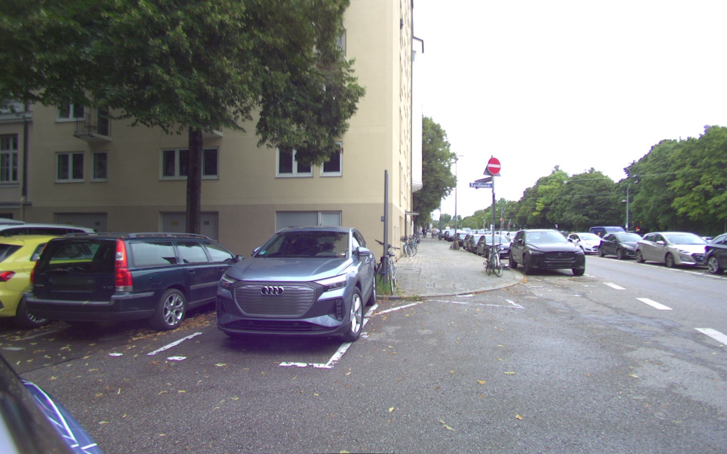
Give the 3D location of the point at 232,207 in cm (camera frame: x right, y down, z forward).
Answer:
(-540, -74, 1624)

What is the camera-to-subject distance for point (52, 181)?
1780 centimetres

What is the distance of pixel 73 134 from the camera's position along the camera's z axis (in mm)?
17678

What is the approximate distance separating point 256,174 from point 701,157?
69186 millimetres

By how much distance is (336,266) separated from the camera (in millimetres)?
4720

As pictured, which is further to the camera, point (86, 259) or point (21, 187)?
point (21, 187)

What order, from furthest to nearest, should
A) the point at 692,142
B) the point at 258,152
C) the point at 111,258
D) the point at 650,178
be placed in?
the point at 650,178
the point at 692,142
the point at 258,152
the point at 111,258

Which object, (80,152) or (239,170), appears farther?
(80,152)

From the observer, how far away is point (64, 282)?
5.06 m

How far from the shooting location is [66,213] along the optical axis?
17642mm

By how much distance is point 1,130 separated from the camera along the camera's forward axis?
18514mm

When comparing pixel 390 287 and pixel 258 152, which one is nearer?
pixel 390 287

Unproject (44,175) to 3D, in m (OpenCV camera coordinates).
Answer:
(-14.86, -2.32, 17.90)

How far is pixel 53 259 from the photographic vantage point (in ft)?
17.1

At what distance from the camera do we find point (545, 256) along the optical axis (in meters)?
12.9

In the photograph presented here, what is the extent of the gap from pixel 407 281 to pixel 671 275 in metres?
9.37

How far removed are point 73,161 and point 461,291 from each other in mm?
18577

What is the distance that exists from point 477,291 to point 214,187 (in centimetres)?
1197

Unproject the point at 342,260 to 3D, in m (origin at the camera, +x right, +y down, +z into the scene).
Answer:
(-0.21, 0.44, 4.99)

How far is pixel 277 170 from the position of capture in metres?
16.0

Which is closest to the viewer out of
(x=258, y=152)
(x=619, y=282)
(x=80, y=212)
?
(x=619, y=282)

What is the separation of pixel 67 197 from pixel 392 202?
1521cm

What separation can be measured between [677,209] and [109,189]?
3094 inches
